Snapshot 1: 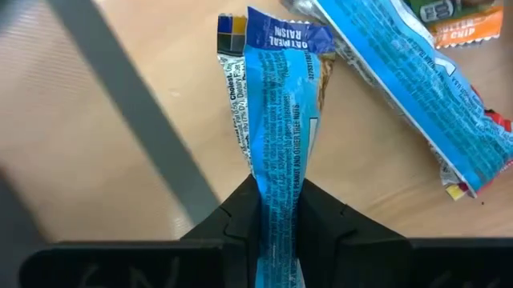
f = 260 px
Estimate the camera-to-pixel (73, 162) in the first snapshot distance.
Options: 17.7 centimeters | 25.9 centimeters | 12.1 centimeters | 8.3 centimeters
17.7 centimeters
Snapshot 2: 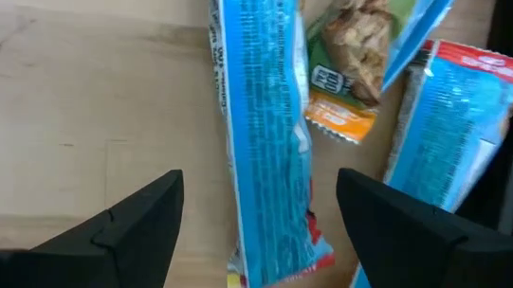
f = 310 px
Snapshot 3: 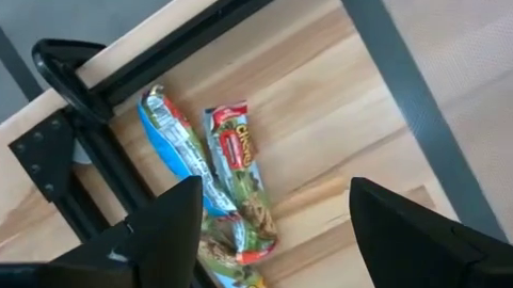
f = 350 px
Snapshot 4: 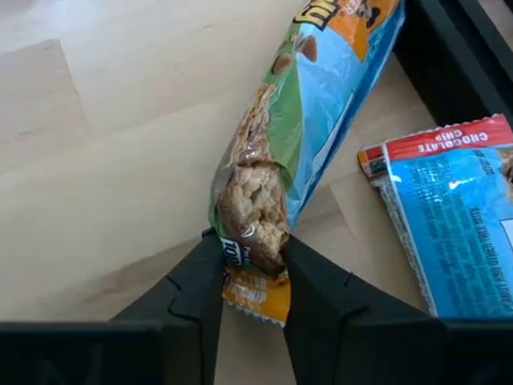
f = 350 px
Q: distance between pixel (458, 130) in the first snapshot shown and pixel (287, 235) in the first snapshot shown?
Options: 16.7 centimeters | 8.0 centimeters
8.0 centimeters
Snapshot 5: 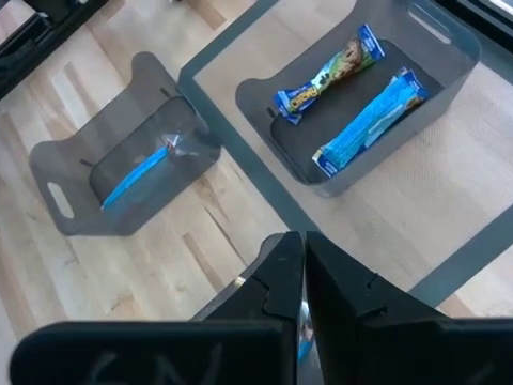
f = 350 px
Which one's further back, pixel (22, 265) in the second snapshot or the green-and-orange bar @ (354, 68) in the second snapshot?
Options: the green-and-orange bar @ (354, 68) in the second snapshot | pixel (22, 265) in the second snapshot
the green-and-orange bar @ (354, 68) in the second snapshot
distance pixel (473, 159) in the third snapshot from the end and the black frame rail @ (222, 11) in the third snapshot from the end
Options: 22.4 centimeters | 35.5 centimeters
22.4 centimeters
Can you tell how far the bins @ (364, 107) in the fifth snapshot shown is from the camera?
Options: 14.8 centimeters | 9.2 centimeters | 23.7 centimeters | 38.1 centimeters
38.1 centimeters
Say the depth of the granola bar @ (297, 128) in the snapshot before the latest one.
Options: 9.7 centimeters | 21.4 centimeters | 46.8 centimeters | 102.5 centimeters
9.7 centimeters
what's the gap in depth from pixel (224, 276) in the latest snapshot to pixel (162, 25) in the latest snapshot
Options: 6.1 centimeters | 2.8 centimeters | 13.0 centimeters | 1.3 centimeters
13.0 centimeters
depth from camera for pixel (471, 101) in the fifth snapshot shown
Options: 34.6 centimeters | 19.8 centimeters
34.6 centimeters
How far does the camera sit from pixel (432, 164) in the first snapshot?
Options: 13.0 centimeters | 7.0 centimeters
13.0 centimeters
